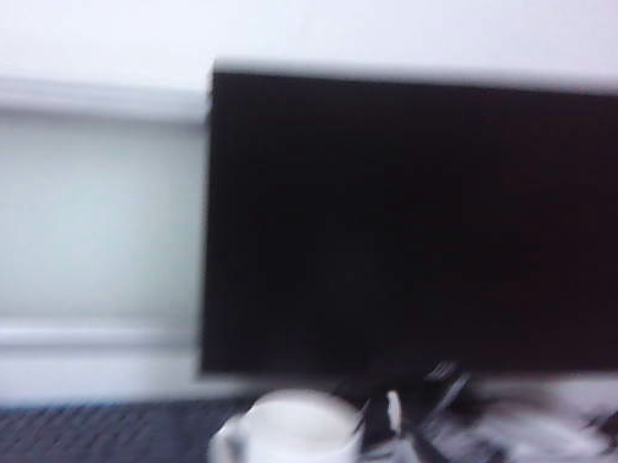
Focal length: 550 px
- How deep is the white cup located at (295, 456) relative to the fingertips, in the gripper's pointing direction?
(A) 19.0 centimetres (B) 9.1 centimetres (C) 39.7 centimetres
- A
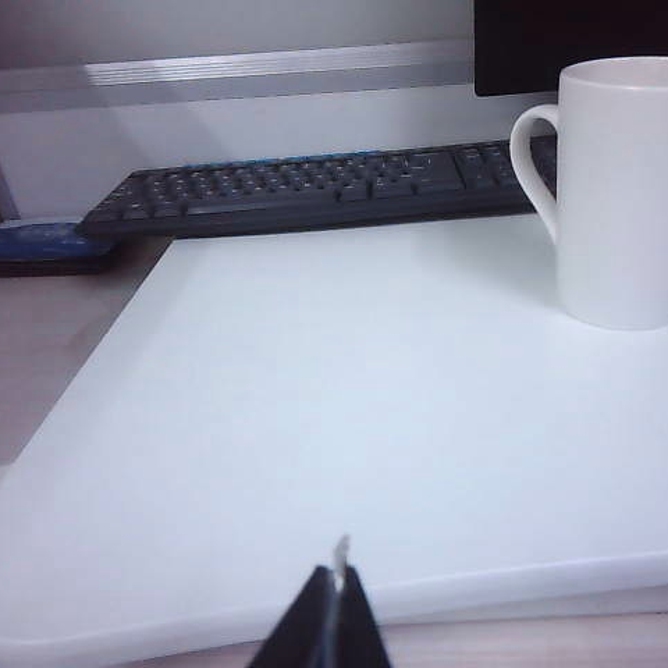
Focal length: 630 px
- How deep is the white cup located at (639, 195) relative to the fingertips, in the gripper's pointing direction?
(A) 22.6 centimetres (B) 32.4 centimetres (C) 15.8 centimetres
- A
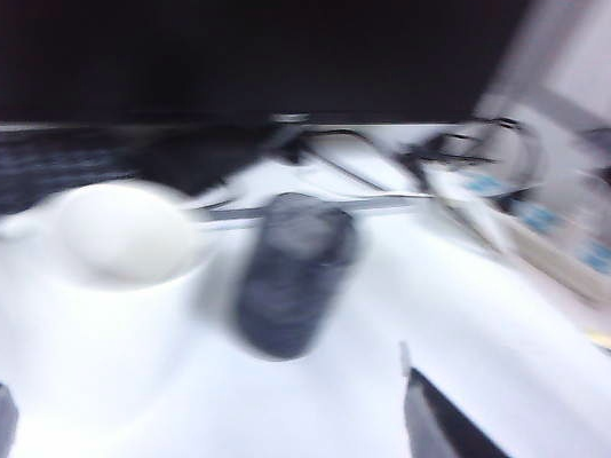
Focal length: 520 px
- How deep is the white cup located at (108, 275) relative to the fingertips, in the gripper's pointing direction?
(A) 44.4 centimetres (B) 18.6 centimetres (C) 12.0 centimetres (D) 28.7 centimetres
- B
